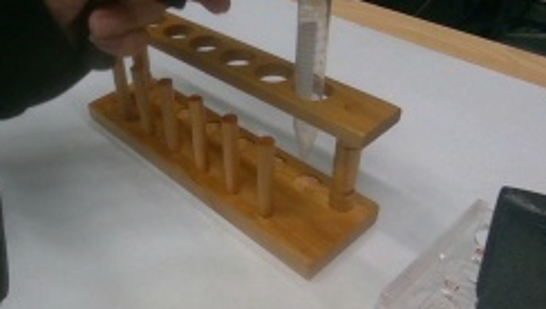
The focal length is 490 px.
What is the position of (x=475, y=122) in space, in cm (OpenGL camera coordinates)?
(15.6, 2.5, -41.4)

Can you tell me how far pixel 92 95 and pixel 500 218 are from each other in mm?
417

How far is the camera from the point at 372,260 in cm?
30.0

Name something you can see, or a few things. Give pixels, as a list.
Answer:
- wooden rack (245, 148)

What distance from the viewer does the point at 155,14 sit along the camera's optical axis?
25.8cm

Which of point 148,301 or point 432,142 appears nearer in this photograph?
point 148,301

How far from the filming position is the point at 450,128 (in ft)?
1.33

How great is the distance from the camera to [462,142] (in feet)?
1.29

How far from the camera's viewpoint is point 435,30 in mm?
595

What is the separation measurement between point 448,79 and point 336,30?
13.5cm

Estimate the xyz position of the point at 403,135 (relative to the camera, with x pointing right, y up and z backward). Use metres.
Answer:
(0.098, 0.014, -0.398)

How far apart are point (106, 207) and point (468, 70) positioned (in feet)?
1.14

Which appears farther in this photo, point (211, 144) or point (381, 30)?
point (381, 30)

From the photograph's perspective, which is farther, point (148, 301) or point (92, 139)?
point (92, 139)

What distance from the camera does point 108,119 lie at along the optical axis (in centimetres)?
38.1

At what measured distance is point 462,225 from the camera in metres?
0.23

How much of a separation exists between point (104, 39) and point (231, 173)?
0.11 meters

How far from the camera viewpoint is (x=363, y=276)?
290 mm
